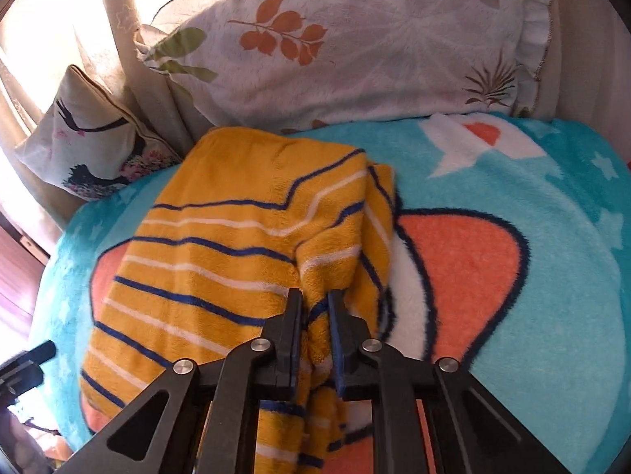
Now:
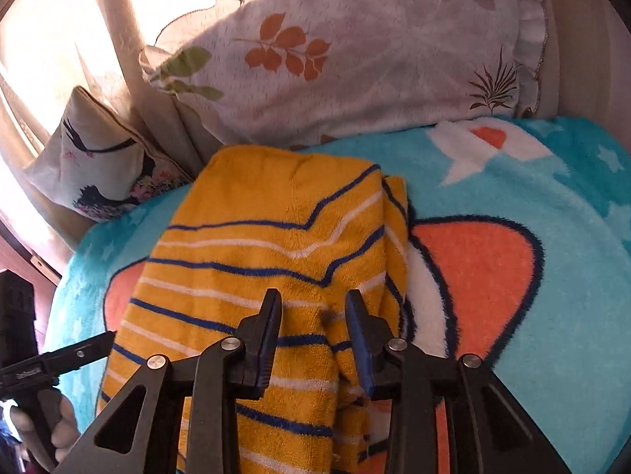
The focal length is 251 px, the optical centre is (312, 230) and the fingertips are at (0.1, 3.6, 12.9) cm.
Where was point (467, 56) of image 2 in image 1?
[466, 51]
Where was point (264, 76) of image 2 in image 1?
[259, 59]
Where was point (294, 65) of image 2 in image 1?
[289, 49]
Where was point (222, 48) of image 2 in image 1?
[217, 29]
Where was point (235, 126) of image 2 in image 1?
[227, 107]
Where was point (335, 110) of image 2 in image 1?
[328, 96]
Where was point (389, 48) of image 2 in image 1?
[386, 38]
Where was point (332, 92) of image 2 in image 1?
[326, 78]
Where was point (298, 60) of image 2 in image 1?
[293, 45]
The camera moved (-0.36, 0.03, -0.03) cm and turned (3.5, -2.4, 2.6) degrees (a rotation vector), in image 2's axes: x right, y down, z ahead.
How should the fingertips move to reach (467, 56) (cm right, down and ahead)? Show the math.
In image 1: (466, 51)
Lens distortion: too large to triangulate
Depth ≈ 17.2 cm
Right of the camera ≈ 15.8 cm
Down from the camera ≈ -17.7 cm
From the fingertips = (right, down, depth) − fingertips = (15.8, -17.7, 17.2) − (0.1, 3.6, 12.9) = (15.7, -21.3, 4.3) cm
Between the fingers? no
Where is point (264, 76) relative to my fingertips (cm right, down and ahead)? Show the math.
In image 1: (259, 59)
Lens distortion: too large to triangulate
Depth ≈ 22.3 cm
Right of the camera ≈ -5.0 cm
Down from the camera ≈ -16.0 cm
From the fingertips = (right, down, depth) − fingertips = (-5.0, -16.0, 22.3) − (0.1, 3.6, 12.9) = (-5.1, -19.6, 9.4) cm
Between the fingers? no
